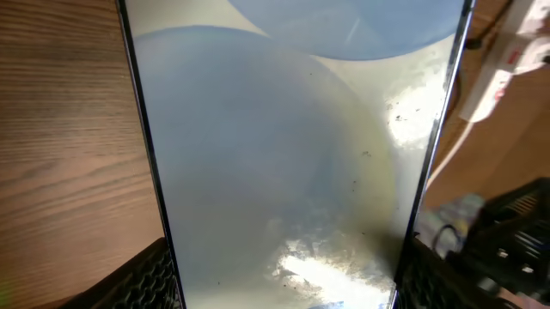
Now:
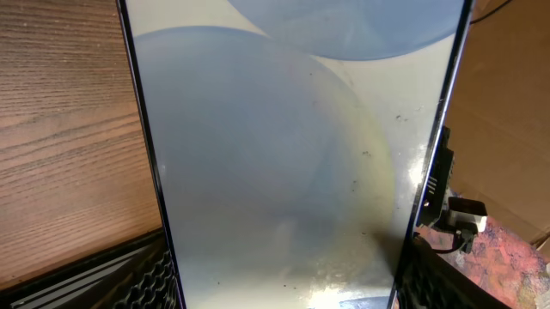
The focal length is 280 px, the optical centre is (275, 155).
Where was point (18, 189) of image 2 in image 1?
[124, 212]
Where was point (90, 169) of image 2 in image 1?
hidden
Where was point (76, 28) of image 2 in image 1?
hidden
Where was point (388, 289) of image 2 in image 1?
moved
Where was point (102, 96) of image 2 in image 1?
hidden
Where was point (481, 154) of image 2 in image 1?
out of view
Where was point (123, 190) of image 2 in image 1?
hidden
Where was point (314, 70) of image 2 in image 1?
moved
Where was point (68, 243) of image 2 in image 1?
hidden
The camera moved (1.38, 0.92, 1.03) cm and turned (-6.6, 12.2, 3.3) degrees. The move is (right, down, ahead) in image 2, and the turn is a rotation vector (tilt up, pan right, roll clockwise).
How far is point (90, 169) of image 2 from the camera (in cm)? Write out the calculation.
Match in image 1: hidden, so can't triangulate
Depth by eye ≈ 26.9 cm
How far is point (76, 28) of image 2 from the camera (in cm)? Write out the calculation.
Match in image 1: hidden, so can't triangulate
Depth by eye ≈ 19.4 cm
